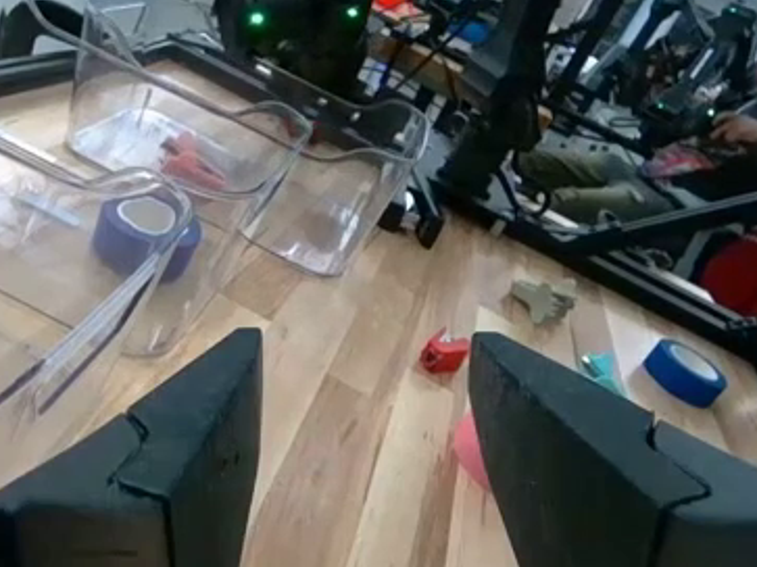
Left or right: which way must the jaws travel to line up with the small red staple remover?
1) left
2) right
2
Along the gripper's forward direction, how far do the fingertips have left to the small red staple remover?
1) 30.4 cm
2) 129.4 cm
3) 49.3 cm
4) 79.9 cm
1
